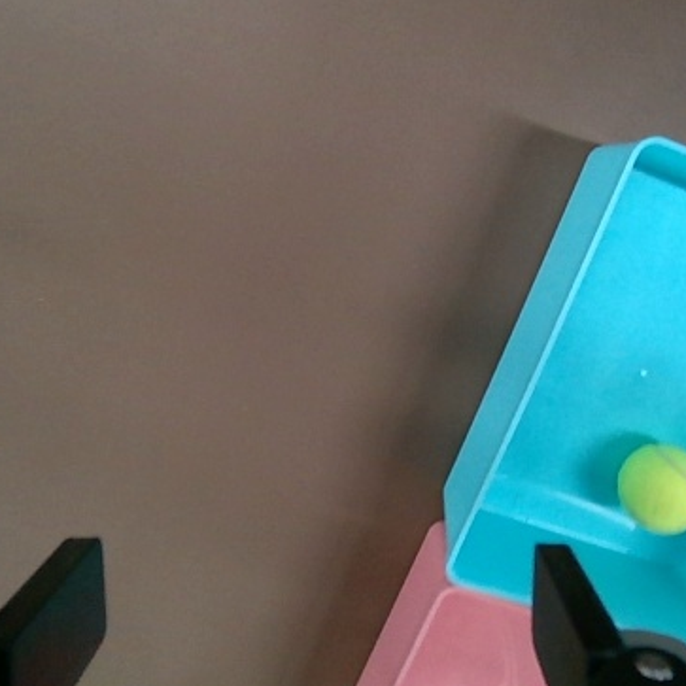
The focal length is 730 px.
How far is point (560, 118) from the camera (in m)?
0.496
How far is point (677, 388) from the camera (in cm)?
55.6
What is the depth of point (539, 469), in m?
0.573
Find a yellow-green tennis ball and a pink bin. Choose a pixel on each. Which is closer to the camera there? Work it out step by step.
Yellow-green tennis ball: at (666, 486), depth ≈ 52.6 cm
Pink bin: at (463, 669), depth ≈ 60.7 cm
Comparison: 52.6 < 60.7
Closer to the camera: yellow-green tennis ball
